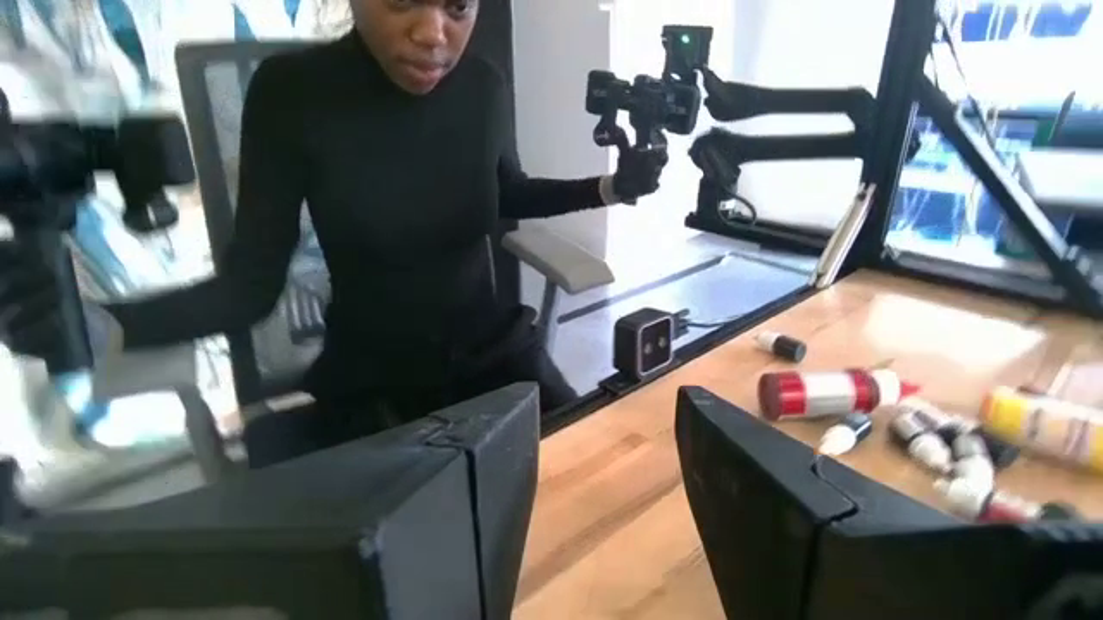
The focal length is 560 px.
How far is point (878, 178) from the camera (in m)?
0.671
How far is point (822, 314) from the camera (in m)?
0.599
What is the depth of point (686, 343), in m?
0.540
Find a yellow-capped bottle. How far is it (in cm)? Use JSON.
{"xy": [1055, 427], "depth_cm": 36.0}
